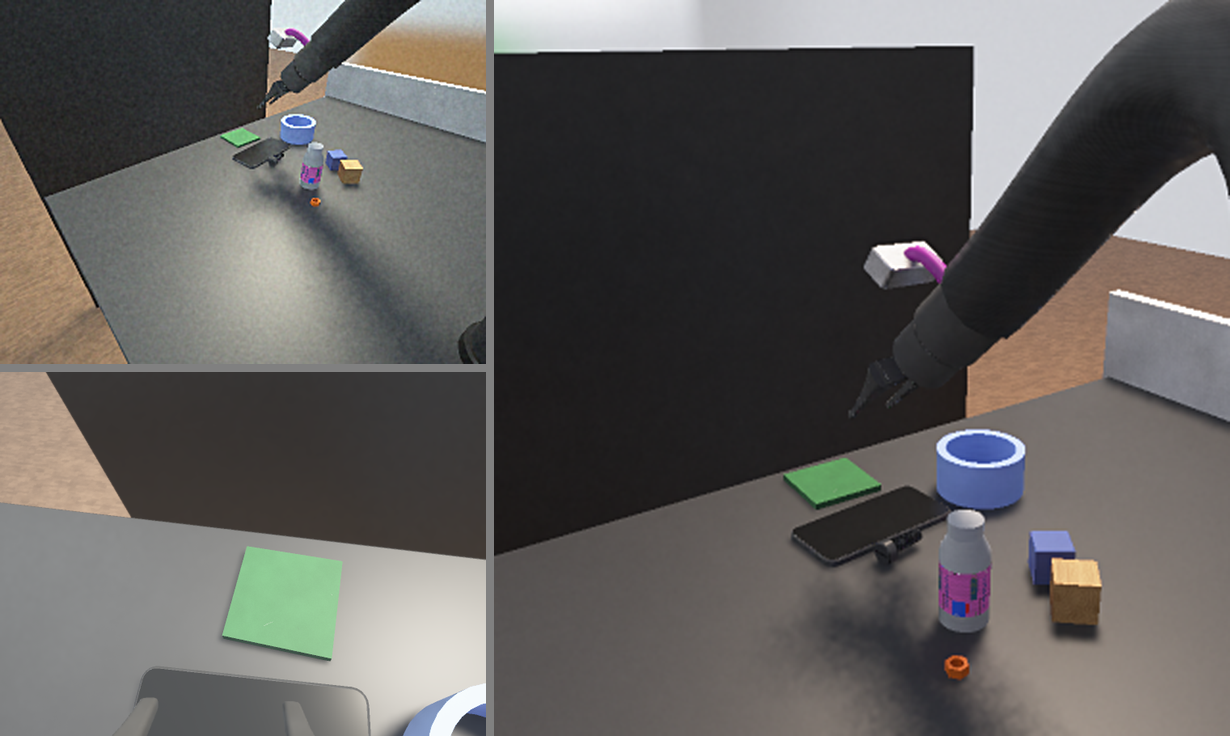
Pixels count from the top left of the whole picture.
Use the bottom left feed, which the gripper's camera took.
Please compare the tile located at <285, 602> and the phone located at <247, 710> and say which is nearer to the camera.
phone
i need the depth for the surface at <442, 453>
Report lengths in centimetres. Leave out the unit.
61.0
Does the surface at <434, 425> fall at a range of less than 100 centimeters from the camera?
Yes
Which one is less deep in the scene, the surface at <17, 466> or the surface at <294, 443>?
surface at <294, 443>
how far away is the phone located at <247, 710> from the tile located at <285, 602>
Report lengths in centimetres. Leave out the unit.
8.1
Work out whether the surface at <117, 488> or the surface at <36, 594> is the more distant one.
surface at <117, 488>
